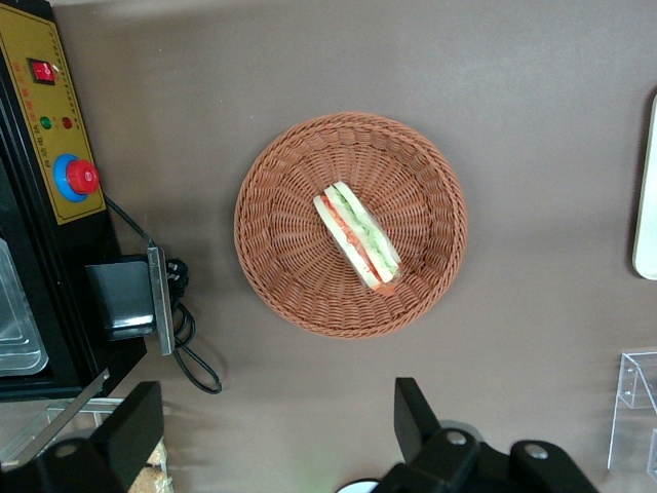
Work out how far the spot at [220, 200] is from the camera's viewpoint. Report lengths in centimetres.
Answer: 55.1 cm.
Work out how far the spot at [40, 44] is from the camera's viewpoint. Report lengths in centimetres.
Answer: 45.0 cm.
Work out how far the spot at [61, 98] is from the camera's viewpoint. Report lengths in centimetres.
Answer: 47.6 cm.
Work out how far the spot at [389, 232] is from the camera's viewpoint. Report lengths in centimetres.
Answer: 53.6 cm.
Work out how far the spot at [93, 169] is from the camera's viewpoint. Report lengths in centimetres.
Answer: 50.6 cm.
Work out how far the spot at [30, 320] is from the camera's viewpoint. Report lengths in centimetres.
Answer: 47.7 cm.
